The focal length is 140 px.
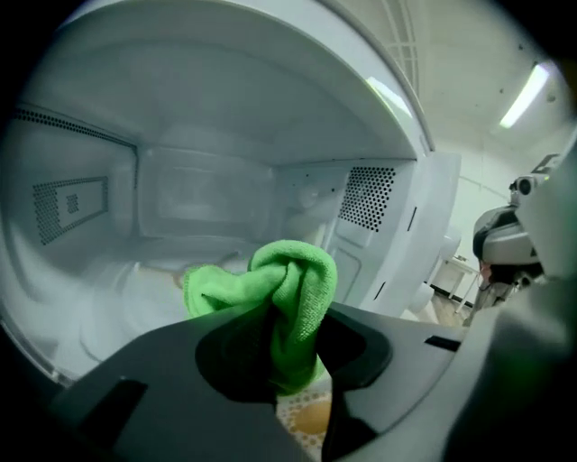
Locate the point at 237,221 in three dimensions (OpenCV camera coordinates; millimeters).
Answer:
(-117, -23, 292)

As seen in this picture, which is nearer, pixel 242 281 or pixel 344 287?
pixel 242 281

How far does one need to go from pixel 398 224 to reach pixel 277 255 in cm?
9.5

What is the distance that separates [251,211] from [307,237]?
16.9cm

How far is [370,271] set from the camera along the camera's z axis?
0.11 meters

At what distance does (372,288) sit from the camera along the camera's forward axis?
0.11m

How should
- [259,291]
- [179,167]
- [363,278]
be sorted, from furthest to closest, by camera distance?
[179,167]
[363,278]
[259,291]

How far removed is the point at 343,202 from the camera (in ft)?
0.45

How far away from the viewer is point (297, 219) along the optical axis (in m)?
0.21

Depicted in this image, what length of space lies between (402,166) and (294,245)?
0.11 metres

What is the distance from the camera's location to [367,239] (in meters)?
0.11

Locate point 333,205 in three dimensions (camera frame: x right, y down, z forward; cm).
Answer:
(4.8, -3.0, 14.9)

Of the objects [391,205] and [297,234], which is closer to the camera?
[391,205]

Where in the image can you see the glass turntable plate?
[122, 303]

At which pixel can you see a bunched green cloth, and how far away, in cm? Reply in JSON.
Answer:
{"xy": [284, 289], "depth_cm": 8.1}

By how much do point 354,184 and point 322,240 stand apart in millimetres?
72

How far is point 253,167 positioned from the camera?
0.26 m

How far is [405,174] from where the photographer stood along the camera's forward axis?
0.08 metres

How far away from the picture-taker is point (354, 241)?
0.12m
